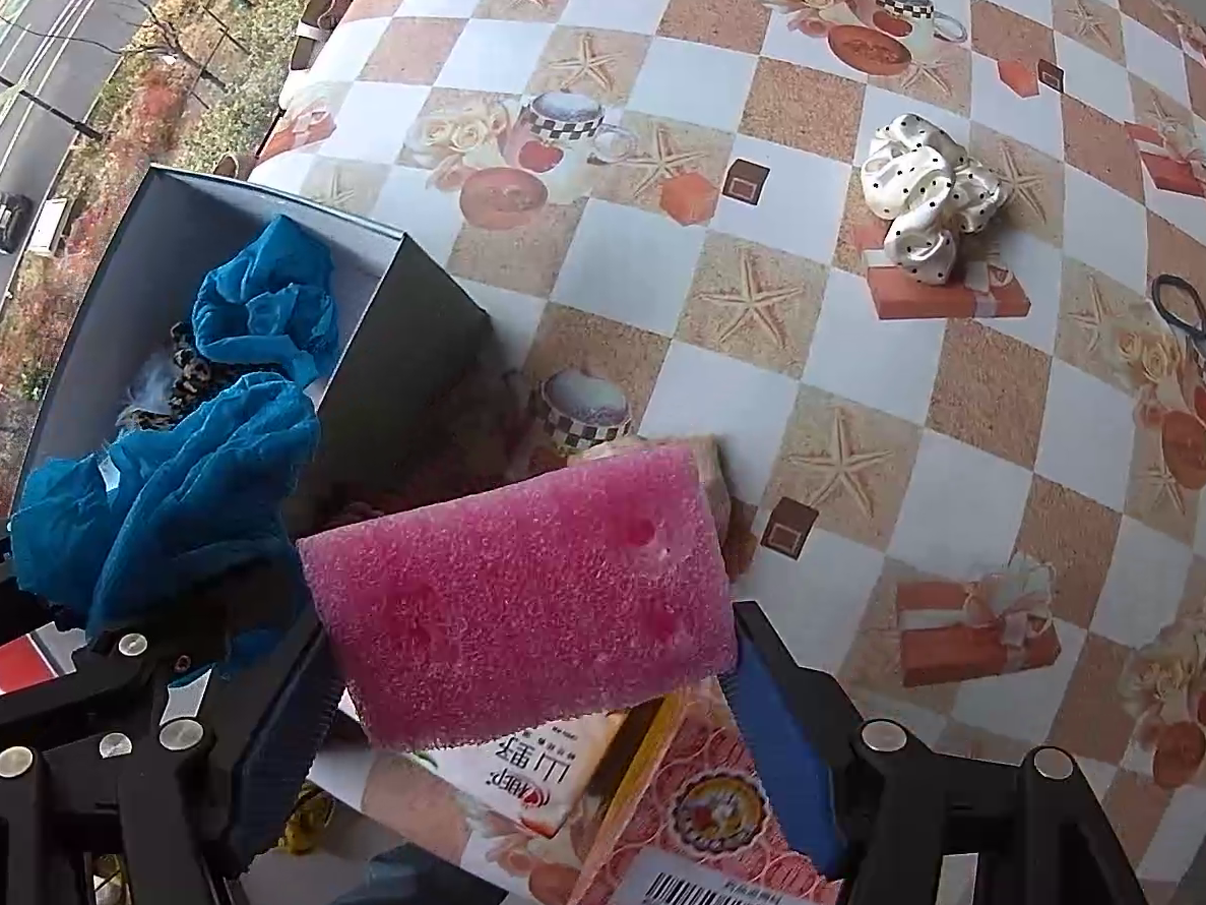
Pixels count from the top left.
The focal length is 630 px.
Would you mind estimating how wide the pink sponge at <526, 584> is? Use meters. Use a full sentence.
The pink sponge at <526, 584> measures 0.041 m across.
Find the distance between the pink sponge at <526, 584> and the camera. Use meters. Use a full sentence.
The camera's distance to the pink sponge at <526, 584> comes out to 0.101 m.
